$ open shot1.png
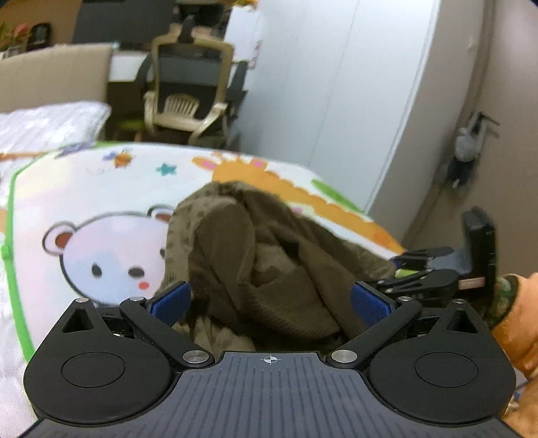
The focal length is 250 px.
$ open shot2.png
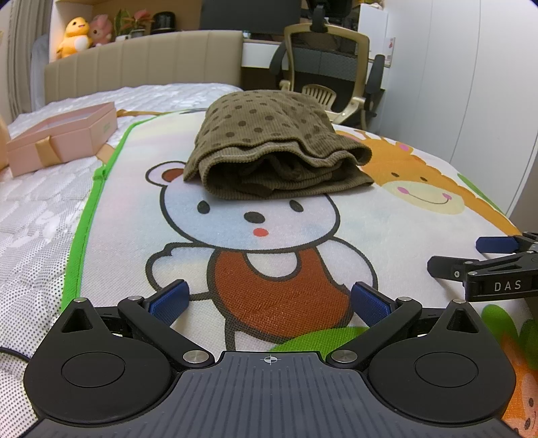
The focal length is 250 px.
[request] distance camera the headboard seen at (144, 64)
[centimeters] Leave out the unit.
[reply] 108.5
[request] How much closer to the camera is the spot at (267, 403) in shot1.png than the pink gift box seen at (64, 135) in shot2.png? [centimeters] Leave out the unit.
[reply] 23.6
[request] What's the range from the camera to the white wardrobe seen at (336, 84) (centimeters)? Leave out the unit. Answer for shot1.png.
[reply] 92.4
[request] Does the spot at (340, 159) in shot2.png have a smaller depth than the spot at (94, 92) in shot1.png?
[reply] yes
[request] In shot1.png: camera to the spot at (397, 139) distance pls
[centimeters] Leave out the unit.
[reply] 75.6
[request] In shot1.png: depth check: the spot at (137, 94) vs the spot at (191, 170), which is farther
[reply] spot at (137, 94)
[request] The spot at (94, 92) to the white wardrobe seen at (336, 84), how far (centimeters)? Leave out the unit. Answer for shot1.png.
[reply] 118.5
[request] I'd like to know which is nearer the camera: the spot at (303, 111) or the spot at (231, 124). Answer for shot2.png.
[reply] spot at (231, 124)
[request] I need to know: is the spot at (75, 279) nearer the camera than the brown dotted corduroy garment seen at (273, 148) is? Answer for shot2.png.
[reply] yes
